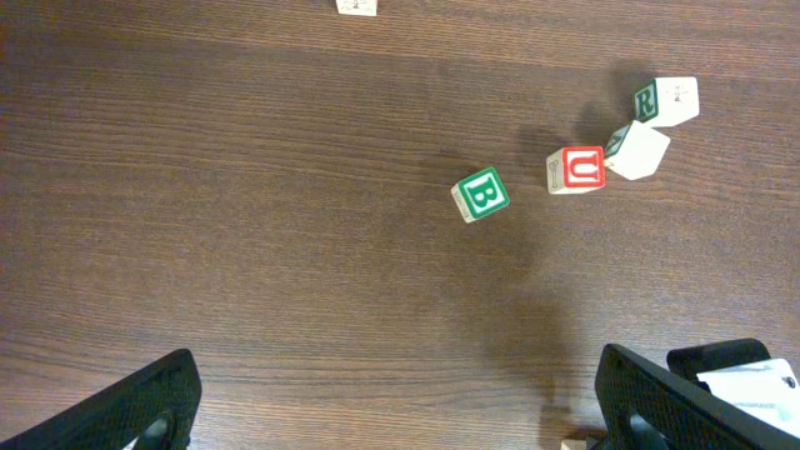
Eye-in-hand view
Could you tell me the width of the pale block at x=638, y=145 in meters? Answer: about 0.039m
